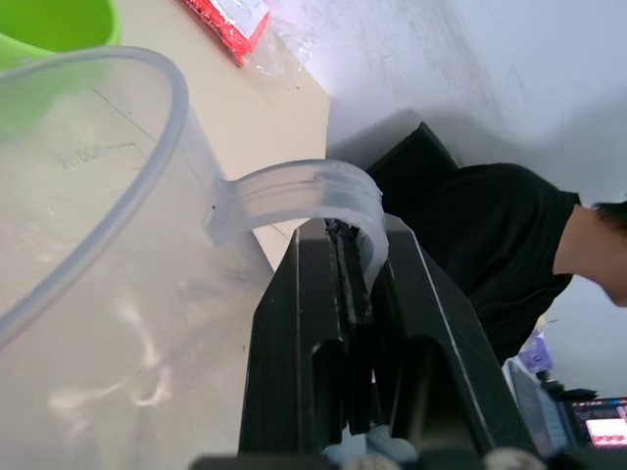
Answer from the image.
Of the spot at column 337, row 82 and the spot at column 352, row 270, which has the smaller depth?
Options: the spot at column 352, row 270 | the spot at column 337, row 82
Answer:
the spot at column 352, row 270
Range to the spot at column 572, row 137?
Options: 2582 mm | 476 mm | 1469 mm | 836 mm
Answer:
836 mm
What's the distance to the spot at column 523, row 178 from the camera position?
Options: 761 mm | 1453 mm
Answer:
761 mm
Which is farther away in this picture, the spot at column 275, row 101 or the spot at column 530, row 236?
Options: the spot at column 530, row 236 | the spot at column 275, row 101
Answer:
the spot at column 530, row 236
